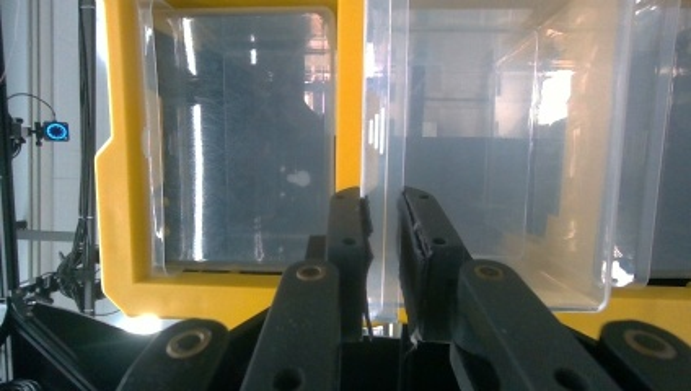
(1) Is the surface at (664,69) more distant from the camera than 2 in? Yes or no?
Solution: yes
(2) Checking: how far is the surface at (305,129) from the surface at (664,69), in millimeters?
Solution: 128 mm
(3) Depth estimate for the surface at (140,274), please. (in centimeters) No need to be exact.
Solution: 15 cm
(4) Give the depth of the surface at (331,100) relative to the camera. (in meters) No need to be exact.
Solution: 0.15 m
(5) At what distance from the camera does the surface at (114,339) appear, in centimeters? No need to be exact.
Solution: 117 cm
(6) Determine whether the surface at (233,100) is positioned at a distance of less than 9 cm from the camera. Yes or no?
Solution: no
